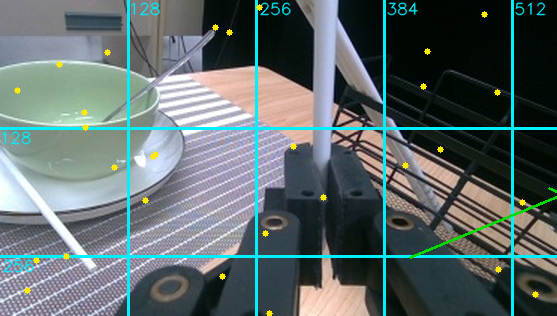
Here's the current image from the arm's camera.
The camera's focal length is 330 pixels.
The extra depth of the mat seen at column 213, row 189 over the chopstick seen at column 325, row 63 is 211 millimeters.
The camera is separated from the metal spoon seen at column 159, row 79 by 290 millimeters.
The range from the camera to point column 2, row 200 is 228 millimeters.
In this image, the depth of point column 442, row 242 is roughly 65 millimeters.
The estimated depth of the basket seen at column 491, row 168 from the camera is 191 millimeters.
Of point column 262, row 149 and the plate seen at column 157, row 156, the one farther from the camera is point column 262, row 149.
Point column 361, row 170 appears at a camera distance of 91 millimeters.
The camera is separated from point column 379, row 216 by 74 millimeters.
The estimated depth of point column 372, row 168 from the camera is 401 millimeters.
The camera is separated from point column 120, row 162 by 260 millimeters.
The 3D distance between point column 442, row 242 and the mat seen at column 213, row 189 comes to 256 millimeters.
